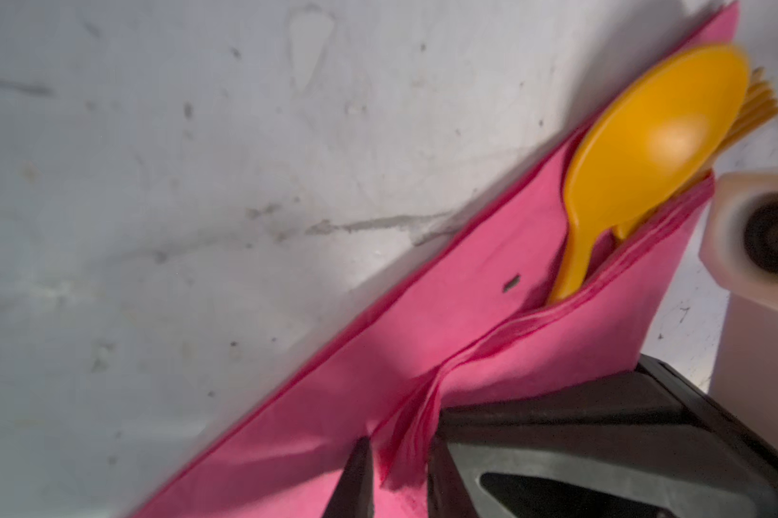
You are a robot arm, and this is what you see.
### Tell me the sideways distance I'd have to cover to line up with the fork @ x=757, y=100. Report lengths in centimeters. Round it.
right 10

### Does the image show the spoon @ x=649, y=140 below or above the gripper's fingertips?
above

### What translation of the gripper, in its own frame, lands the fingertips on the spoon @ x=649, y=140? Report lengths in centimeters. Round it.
right 6 / up 8 / forward 2

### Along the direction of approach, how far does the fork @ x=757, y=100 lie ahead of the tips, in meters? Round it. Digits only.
0.04

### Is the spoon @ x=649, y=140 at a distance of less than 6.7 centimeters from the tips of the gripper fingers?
no

